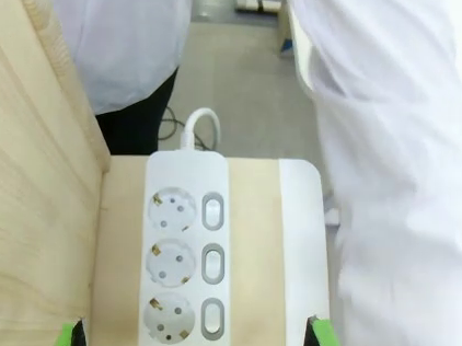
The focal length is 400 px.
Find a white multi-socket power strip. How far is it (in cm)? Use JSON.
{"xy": [186, 262], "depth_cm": 30.1}
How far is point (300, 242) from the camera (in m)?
0.343
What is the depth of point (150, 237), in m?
0.309
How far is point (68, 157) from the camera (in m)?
0.248
